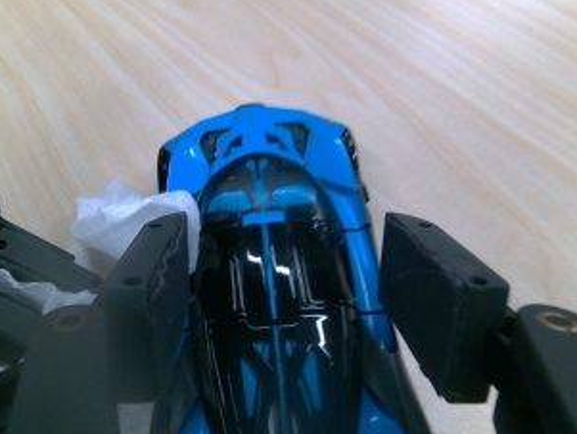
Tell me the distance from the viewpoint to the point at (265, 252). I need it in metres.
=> ~0.107 metres.
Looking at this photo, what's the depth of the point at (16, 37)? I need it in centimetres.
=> ~21.0 centimetres.
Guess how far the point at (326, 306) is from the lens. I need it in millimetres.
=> ~102 millimetres.
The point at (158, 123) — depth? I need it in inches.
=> ~7.0 inches.
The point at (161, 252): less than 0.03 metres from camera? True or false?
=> False.
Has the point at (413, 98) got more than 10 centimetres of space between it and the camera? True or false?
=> True.
